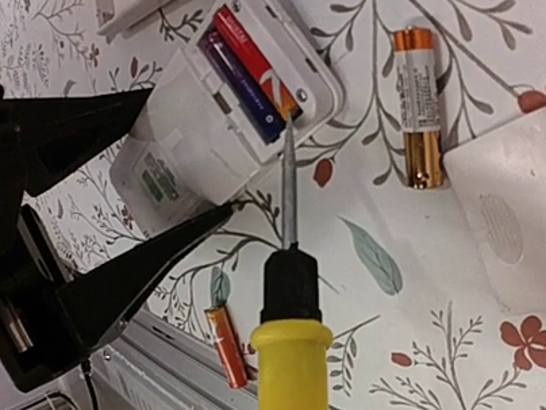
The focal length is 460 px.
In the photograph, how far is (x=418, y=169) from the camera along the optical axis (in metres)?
0.119

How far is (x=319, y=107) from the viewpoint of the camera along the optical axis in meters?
0.134

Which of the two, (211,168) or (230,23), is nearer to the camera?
(230,23)

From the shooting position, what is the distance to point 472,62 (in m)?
0.108

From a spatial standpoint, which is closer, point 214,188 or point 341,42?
point 341,42

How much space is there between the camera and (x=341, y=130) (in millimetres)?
145

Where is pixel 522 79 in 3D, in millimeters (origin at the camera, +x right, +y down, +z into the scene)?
(61, -32, 99)

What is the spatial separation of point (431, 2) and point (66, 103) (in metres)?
0.134

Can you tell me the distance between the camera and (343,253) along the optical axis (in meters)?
0.158

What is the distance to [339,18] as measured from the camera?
134mm

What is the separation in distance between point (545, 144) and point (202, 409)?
26.1 cm

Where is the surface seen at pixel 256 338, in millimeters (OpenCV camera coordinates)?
(-4, 29, 97)

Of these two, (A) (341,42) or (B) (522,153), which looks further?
(A) (341,42)

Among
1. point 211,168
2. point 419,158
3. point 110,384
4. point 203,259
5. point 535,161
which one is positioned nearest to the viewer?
point 535,161

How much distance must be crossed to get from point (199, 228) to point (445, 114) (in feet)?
0.321

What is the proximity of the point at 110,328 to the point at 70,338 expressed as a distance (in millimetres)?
14

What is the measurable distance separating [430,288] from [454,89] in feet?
0.198

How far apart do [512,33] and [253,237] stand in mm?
128

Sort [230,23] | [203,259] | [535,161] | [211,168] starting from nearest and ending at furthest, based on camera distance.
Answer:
1. [535,161]
2. [230,23]
3. [211,168]
4. [203,259]

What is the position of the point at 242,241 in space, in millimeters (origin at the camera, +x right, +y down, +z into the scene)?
(-13, 16, 199)

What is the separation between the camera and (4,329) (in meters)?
0.133

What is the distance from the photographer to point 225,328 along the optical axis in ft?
0.721

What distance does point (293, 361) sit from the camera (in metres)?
0.091
